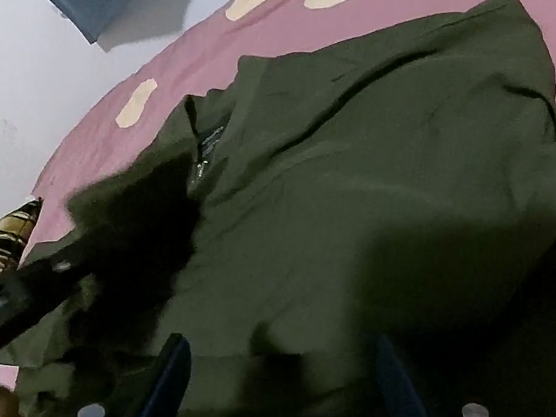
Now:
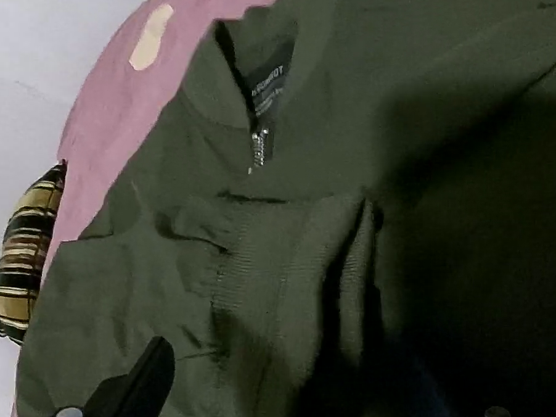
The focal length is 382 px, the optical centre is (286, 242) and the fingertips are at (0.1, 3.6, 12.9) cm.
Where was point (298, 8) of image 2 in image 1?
[238, 92]
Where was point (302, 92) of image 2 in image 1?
[228, 143]
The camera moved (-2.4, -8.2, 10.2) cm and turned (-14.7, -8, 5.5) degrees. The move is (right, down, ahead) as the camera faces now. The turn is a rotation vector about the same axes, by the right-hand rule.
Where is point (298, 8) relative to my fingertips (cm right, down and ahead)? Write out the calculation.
Same point in image 1: (238, 92)
Lens distortion: too large to triangulate
Estimated depth ≈ 18.3 cm
Right of the camera ≈ 0.7 cm
Down from the camera ≈ -12.9 cm
Offset = (right, down, depth) - fingertips = (0.7, -12.9, 18.3) - (0.1, 3.6, 12.9) = (0.6, -16.5, 5.4) cm
Between the fingers? no
